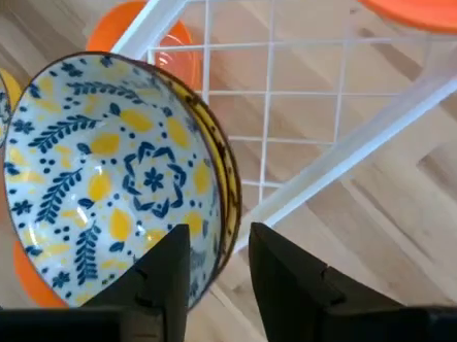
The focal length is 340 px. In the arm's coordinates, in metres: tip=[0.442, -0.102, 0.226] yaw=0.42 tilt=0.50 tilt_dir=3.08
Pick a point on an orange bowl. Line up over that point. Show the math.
Orange bowl: pixel (456, 13)
Where the gripper would land: (275, 198)
Error right in the image ≈ 0.063 m
Error up in the image ≈ 0.073 m
Image right, in the arm's axes = (cos(yaw), sin(yaw)) = (cos(0.42), sin(0.42)) = (0.913, 0.408)
Image up, in the arm's axes = (-sin(yaw), cos(yaw)) = (-0.408, 0.913)
Move = error right × image right + error up × image up = 0.063 × (0.913, 0.408) + 0.073 × (-0.408, 0.913) = (0.028, 0.092) m
Goal = tip + move = (0.442, -0.102) + (0.028, 0.092) = (0.470, -0.010) m
Length of the move = √(0.028² + 0.092²) = 0.096 m
Lined up before the move (within 0.02 m)? 0.096 ≥ 0.02, so no
